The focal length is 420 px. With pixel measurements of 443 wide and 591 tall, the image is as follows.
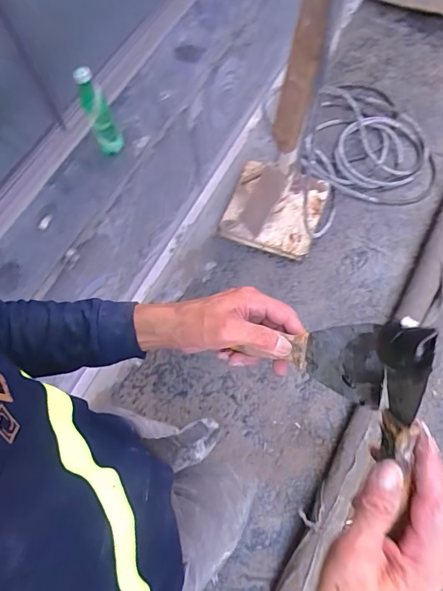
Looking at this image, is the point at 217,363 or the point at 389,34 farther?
the point at 389,34

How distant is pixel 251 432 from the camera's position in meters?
1.45

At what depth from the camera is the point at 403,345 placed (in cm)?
26.7

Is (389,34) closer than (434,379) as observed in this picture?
No

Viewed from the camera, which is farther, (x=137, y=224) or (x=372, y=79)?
(x=372, y=79)

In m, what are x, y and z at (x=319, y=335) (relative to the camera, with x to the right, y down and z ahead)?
(0.094, 0.038, 0.404)

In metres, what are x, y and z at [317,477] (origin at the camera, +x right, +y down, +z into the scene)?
(0.319, 0.601, 1.390)

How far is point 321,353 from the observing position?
403 millimetres

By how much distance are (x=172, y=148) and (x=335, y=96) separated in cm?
95.6

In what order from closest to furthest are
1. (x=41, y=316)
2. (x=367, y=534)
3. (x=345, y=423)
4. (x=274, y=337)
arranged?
(x=367, y=534), (x=274, y=337), (x=41, y=316), (x=345, y=423)

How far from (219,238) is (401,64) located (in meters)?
1.35

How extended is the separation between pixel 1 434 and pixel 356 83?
2279 millimetres

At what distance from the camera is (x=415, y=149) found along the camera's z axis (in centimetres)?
186.1

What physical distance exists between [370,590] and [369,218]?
66.01 inches

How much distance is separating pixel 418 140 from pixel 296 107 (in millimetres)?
1021

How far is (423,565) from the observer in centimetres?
26.6

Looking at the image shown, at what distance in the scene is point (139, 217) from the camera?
4.846ft

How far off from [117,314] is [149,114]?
98.6 cm

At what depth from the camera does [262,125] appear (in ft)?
6.41

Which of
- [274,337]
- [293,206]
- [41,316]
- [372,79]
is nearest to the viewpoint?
[274,337]

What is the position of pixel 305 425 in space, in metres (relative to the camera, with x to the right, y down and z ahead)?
(0.291, 0.447, 1.452)

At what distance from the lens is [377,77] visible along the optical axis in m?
2.12

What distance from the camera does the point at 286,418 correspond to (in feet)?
4.78
